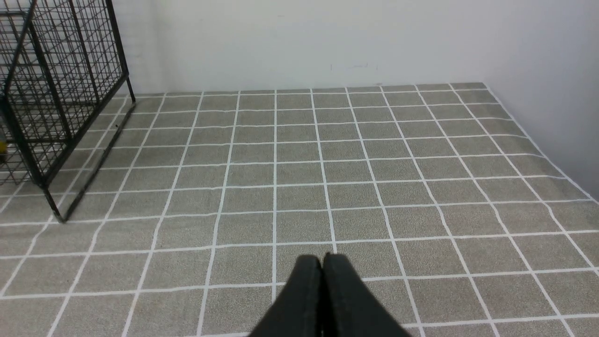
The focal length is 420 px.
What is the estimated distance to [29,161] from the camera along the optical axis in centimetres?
32.1

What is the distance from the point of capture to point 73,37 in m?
0.51

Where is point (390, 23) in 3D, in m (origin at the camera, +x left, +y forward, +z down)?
(-0.103, 0.537, -0.193)

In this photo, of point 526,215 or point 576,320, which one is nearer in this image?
point 576,320

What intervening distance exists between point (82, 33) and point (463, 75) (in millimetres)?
491

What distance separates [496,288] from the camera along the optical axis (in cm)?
31.1

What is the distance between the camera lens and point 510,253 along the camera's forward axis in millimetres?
340

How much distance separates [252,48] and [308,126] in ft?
0.44

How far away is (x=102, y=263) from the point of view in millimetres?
328

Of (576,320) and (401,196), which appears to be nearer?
(576,320)

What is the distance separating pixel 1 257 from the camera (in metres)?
0.33

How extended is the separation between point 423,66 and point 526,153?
0.19 meters

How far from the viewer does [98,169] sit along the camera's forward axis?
0.43 m

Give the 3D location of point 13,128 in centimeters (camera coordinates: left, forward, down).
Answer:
(20.7, 29.8, -3.4)

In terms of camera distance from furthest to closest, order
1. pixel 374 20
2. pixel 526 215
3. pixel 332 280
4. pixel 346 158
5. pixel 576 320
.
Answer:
pixel 374 20
pixel 346 158
pixel 526 215
pixel 576 320
pixel 332 280

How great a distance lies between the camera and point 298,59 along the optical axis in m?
0.56

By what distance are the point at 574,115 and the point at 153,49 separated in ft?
1.95

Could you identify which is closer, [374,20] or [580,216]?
[580,216]

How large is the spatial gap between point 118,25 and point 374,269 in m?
0.42

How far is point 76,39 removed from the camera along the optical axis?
505mm

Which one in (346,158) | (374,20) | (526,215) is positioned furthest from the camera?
(374,20)

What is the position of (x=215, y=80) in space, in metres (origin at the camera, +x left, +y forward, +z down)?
(0.125, 0.567, -0.128)
